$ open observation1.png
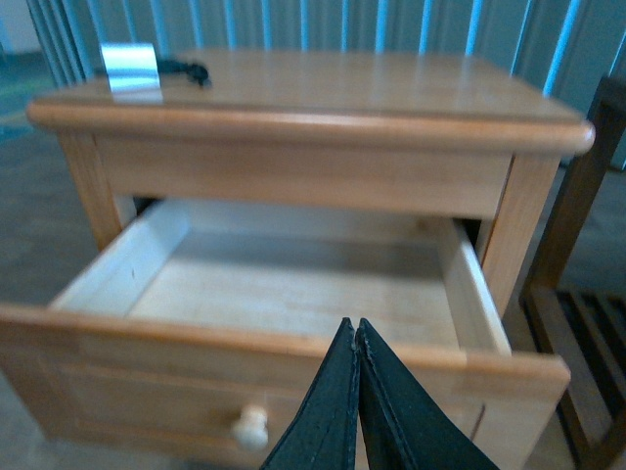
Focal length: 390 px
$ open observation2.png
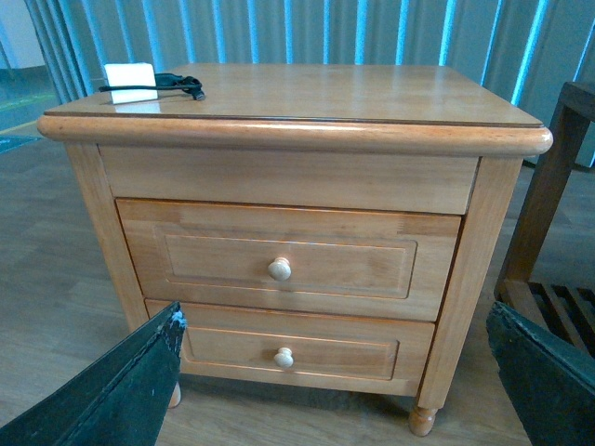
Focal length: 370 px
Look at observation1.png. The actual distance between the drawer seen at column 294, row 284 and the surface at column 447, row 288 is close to 167 millimeters.
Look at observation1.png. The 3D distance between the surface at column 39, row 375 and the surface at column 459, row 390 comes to 283 millimeters.
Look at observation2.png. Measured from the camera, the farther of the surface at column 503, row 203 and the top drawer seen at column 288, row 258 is the top drawer seen at column 288, row 258.
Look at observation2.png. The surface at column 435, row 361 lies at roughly 481 millimeters from the camera.
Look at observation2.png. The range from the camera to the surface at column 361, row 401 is 629 millimeters.
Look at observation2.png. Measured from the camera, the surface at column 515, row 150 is 315 millimeters away.
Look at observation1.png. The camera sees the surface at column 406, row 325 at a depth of 387 millimeters.
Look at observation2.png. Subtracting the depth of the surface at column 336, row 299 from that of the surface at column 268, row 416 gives 164 millimeters.
